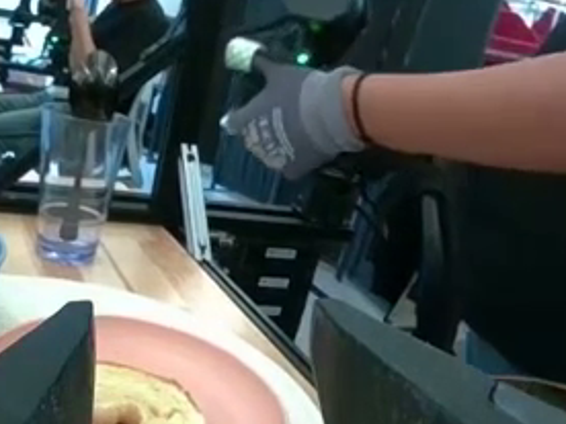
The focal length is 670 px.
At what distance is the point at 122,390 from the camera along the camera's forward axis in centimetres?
38.8

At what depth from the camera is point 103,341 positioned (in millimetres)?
464

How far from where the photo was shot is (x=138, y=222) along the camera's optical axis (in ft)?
2.69

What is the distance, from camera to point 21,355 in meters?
0.08

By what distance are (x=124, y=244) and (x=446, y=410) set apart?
2.233 feet

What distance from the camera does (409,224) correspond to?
4.444 ft

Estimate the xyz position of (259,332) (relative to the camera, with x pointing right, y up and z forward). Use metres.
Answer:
(-0.023, -0.107, 0.593)

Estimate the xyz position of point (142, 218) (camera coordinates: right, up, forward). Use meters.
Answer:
(-0.179, -0.008, 0.826)

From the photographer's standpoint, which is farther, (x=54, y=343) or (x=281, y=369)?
(x=281, y=369)

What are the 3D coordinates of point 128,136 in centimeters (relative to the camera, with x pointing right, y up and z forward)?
(-15.0, 7.4, 63.0)

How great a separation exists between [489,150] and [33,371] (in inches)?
17.40

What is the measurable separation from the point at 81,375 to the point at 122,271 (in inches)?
22.84

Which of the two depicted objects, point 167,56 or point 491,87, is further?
point 167,56

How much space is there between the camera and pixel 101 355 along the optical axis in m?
0.46

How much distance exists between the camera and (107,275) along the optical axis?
62.6cm

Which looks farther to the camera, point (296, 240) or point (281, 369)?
point (296, 240)

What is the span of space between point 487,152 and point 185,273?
0.33m

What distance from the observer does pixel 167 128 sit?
0.82 m

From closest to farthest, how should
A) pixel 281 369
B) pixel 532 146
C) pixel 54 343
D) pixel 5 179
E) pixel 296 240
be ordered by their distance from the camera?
pixel 54 343, pixel 532 146, pixel 281 369, pixel 5 179, pixel 296 240

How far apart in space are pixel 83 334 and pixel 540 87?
0.42 m

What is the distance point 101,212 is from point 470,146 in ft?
1.11

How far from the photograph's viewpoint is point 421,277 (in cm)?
134.1

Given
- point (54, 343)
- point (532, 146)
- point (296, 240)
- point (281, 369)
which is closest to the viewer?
point (54, 343)
